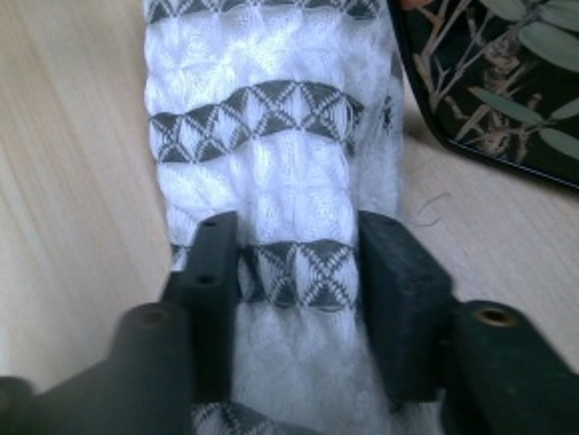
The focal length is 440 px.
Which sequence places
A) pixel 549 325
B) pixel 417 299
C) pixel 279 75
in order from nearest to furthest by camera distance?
pixel 417 299 → pixel 279 75 → pixel 549 325

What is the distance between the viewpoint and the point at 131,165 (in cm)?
12.8

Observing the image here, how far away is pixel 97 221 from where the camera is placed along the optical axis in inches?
4.86

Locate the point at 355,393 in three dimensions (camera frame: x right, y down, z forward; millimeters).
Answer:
(11, 31, 77)

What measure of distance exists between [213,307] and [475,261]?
0.083 m

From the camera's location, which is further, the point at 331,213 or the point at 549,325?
the point at 549,325

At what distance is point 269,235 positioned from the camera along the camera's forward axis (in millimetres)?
84

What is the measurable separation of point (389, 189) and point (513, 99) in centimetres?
3.4

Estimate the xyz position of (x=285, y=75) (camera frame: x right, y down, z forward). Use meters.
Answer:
(-0.001, -0.030, 0.092)

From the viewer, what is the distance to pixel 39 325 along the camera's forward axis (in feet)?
0.376

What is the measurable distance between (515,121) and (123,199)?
0.106m

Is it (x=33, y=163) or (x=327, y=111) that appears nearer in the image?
(x=327, y=111)

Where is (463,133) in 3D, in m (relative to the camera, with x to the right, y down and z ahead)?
(0.045, -0.022, 0.116)

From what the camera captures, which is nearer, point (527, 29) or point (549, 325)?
point (527, 29)

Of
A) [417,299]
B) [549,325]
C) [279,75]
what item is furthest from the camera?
[549,325]

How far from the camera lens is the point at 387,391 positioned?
0.077 metres

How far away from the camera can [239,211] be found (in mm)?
94

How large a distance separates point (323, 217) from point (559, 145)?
0.217 ft

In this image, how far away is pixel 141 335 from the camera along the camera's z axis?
0.061 m

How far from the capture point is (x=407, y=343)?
7.2 centimetres

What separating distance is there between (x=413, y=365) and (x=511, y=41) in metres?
0.067

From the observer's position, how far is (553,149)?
110 millimetres

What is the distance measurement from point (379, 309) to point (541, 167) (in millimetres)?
69
